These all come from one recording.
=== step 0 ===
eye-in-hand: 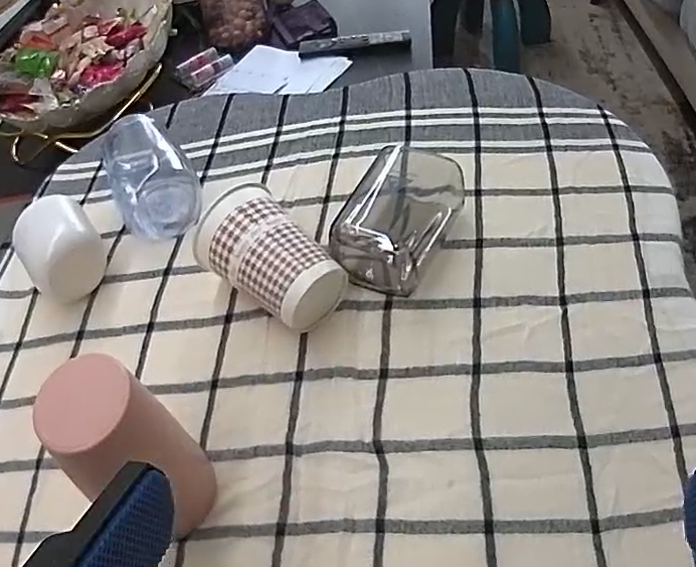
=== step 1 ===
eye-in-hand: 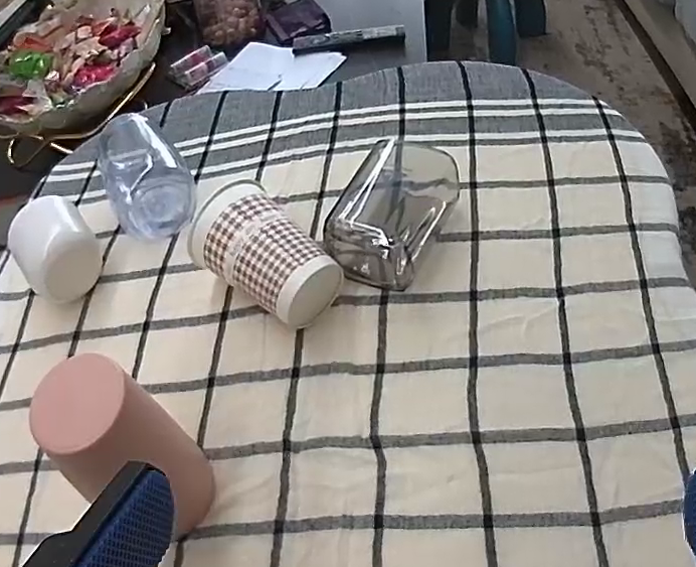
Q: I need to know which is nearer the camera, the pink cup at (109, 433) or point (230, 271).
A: The pink cup at (109, 433)
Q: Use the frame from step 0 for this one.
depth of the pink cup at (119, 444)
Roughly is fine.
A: 11 inches
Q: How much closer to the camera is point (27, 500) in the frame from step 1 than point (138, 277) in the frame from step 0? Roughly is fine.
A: 5 inches
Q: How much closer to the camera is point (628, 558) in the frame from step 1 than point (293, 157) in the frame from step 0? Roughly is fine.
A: 10 inches
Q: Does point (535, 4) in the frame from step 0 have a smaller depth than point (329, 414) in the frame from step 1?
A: No
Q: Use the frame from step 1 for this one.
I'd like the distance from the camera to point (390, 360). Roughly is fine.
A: 15 inches
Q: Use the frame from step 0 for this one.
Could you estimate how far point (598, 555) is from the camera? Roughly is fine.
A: 12 inches
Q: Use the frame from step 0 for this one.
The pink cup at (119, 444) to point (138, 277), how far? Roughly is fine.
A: 9 inches
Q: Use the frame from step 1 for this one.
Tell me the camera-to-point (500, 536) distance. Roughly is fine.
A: 12 inches
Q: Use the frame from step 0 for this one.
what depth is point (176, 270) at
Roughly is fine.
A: 19 inches
